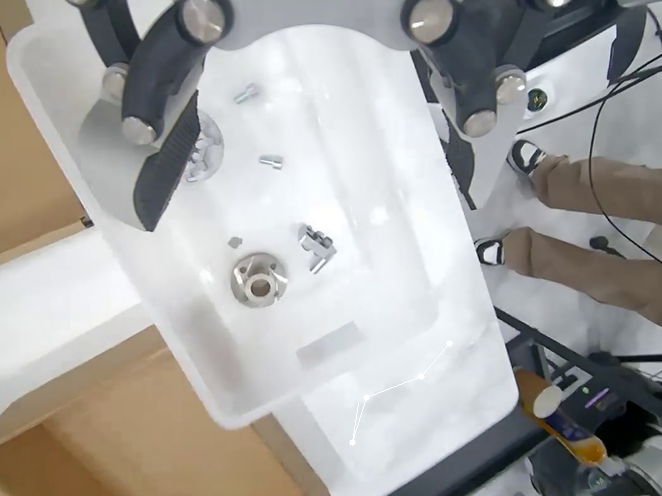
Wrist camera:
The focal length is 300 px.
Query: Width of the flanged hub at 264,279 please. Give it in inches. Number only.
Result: 2.2
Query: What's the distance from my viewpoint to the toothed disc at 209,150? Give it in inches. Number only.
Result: 11.2
